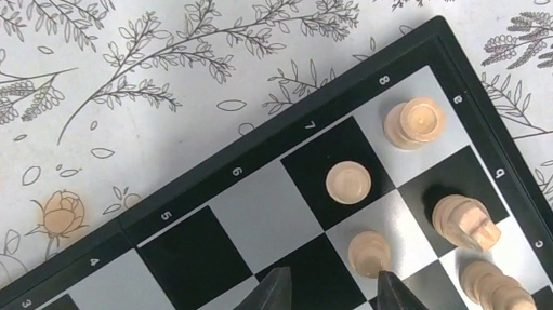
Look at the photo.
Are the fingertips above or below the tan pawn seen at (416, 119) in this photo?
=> In the photo, the fingertips are below the tan pawn seen at (416, 119).
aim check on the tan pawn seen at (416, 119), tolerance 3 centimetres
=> Nope.
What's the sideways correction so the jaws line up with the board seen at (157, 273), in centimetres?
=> Roughly 6.9 centimetres to the left.
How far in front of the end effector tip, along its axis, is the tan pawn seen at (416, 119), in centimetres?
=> 3.4 centimetres from the fingertips.
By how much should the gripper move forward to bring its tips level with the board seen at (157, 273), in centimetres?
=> Approx. 1.7 centimetres.
